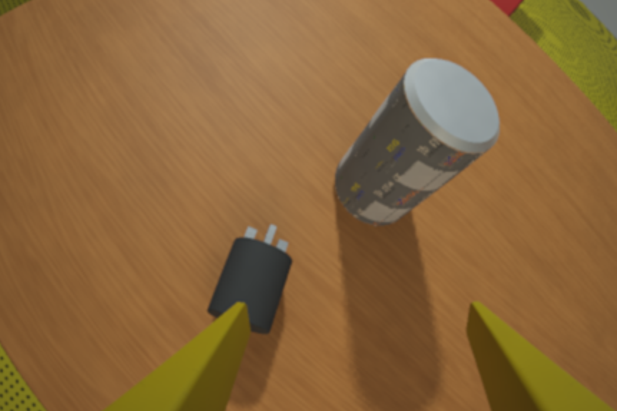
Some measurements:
Question: distance from fingertips to the can?
Answer: Distance from the claw tips to the can is estimated at 11.1cm.

Question: From the fingertips, how would one move along the gripper's axes to arrive at the surface at column 305, row 375?
Answer: Your fingertips get to the surface at column 305, row 375 if you move the hand 3.3cm to the left, 10.5cm down and 8.2cm forward.

Question: what move, relative to the hand itself, reaches the surface at column 314, row 401
Answer: In gripper coordinates, the offset from the fingertips to the surface at column 314, row 401 is 2.7cm to the left, 12.0cm down and 7.3cm forward.

Question: Gripper needs to go left or right to reach the plug?
Answer: The plug is positioned to the gripper's left.

Question: Along the viewing direction, how far away is the plug?
Answer: From where the picture was taken, the plug is about 19.6cm away.

